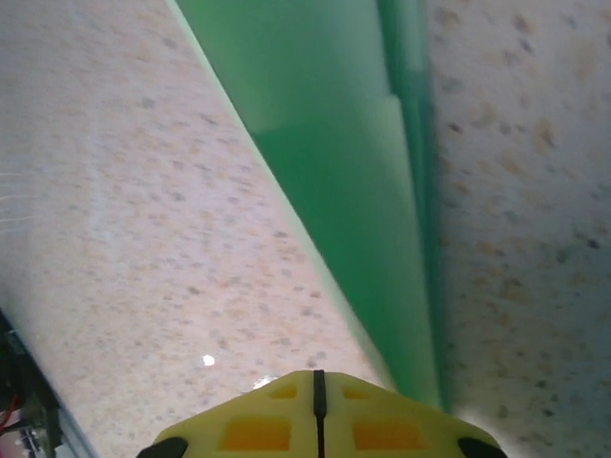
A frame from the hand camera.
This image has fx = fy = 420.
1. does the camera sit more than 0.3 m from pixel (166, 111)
No.
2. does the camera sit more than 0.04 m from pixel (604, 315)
Yes.
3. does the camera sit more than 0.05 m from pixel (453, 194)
Yes.
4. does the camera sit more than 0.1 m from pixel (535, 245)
No.
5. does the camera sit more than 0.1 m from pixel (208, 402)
Yes.
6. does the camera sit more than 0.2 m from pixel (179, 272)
No.
